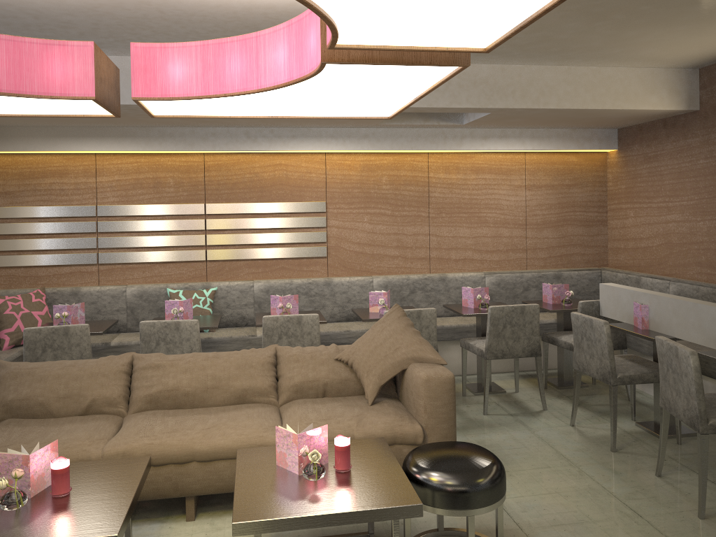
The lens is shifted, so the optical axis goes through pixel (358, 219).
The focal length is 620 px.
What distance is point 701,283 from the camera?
182 inches

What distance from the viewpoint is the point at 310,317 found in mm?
4109

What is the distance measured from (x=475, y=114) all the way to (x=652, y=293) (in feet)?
6.59

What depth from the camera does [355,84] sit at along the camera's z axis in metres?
2.27

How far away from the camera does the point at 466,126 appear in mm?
5496

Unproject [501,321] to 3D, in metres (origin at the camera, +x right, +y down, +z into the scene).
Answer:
(1.01, 0.71, 4.32)

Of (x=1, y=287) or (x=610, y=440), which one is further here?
(x=1, y=287)

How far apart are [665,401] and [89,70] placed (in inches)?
123

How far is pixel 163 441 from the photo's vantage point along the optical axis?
2.87 meters

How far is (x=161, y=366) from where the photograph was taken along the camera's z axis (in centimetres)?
335

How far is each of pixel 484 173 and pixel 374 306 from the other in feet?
6.21

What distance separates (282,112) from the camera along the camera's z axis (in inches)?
113

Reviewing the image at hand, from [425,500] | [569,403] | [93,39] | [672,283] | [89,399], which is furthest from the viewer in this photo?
[672,283]

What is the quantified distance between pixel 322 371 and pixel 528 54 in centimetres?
256

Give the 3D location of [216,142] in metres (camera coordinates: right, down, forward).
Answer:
(-1.21, -0.66, 5.27)

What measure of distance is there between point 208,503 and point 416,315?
1.80m

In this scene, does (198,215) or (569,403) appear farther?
(198,215)

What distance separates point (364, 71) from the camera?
2059 millimetres

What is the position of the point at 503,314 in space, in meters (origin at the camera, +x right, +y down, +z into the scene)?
(1.01, 0.66, 4.32)

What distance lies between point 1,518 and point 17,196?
369cm

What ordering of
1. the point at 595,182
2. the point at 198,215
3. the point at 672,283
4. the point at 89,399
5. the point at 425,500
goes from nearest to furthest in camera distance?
the point at 425,500 < the point at 89,399 < the point at 672,283 < the point at 198,215 < the point at 595,182

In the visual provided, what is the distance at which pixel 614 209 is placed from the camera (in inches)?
236

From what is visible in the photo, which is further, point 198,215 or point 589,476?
point 198,215
